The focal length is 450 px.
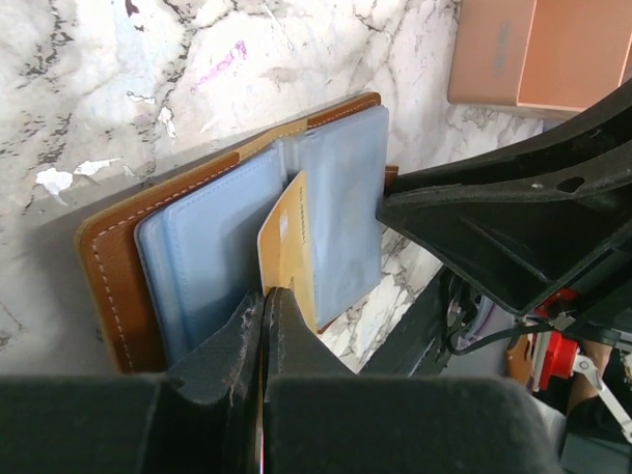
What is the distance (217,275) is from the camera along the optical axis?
135 mm

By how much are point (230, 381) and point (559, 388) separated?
163.3 cm

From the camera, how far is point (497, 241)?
20.0 cm

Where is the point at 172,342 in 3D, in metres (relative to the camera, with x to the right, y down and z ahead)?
(-0.040, 0.030, 0.124)

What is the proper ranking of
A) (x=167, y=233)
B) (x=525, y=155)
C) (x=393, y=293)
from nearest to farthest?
(x=167, y=233) < (x=525, y=155) < (x=393, y=293)

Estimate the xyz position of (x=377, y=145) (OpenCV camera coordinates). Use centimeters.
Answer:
(2.7, -4.1, 20.6)

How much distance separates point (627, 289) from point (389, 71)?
5.54 inches

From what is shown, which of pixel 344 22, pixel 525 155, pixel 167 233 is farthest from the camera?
pixel 525 155

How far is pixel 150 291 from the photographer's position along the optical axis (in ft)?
0.386

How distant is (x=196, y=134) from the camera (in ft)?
0.436

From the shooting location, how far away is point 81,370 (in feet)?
0.384

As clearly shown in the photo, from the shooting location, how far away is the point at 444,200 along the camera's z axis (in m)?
0.199

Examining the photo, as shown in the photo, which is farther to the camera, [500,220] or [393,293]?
[393,293]

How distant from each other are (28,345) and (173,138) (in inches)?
2.58

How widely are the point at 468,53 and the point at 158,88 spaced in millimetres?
229

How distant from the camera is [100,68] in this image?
0.104m

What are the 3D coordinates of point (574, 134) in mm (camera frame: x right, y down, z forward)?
(110, -44, 197)

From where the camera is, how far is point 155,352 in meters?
0.124

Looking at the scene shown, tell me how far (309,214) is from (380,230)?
61 mm

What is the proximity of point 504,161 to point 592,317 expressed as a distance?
0.252 ft

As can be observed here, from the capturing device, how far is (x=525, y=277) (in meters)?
0.202

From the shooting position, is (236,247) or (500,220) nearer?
(236,247)

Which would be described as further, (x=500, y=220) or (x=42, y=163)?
(x=500, y=220)
